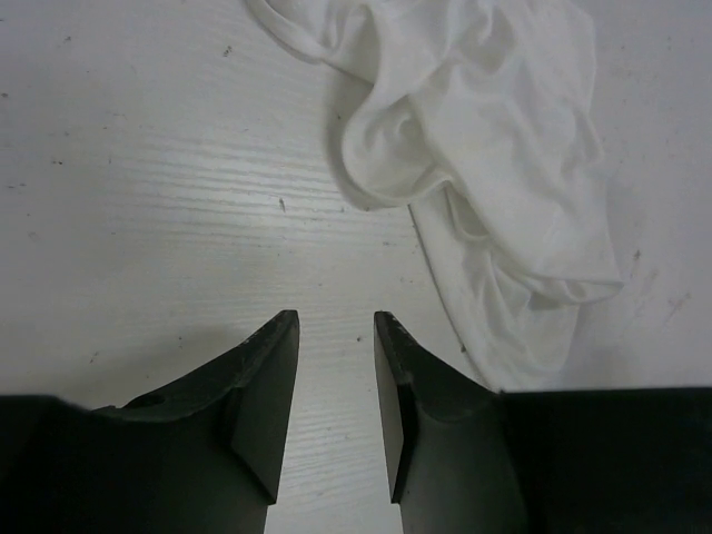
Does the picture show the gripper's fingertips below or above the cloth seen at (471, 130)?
In the picture, the gripper's fingertips are below the cloth seen at (471, 130).
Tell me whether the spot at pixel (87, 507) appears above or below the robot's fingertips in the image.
In the image, the spot at pixel (87, 507) is below the robot's fingertips.
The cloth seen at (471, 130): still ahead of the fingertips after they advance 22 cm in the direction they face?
no
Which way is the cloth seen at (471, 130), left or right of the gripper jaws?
The cloth seen at (471, 130)? right.
